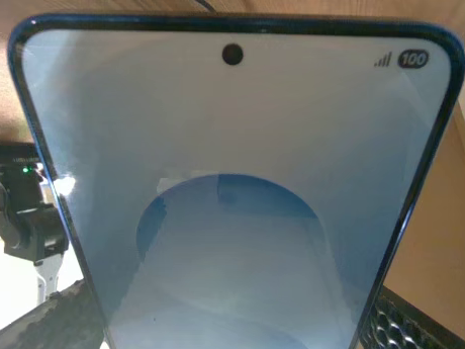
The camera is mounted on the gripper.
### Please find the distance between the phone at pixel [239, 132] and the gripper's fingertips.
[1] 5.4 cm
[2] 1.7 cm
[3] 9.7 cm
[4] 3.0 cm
1

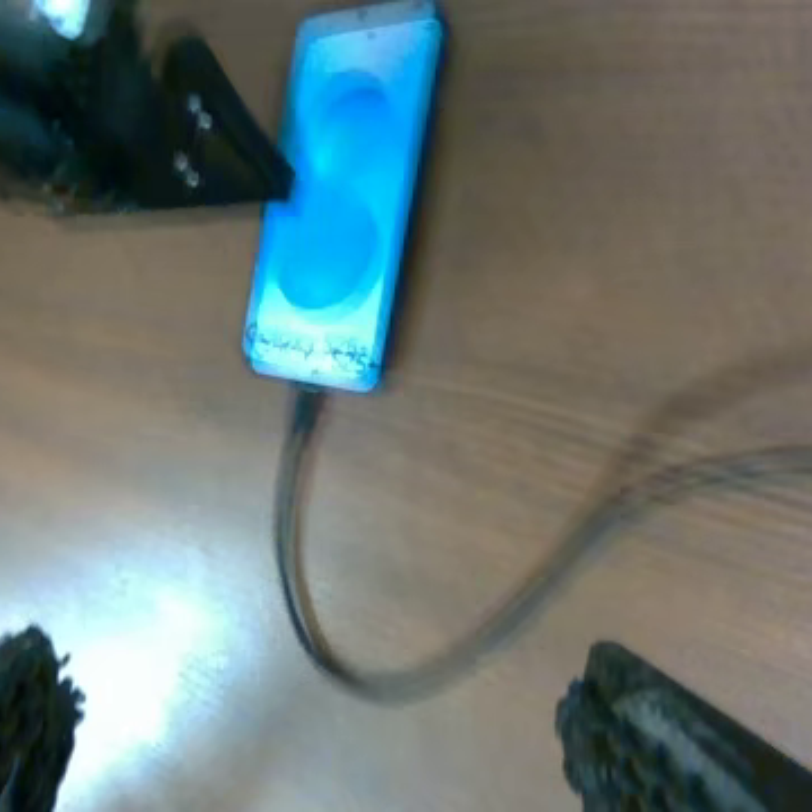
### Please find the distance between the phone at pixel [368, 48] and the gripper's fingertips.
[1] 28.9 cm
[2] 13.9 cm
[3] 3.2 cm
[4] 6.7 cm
1

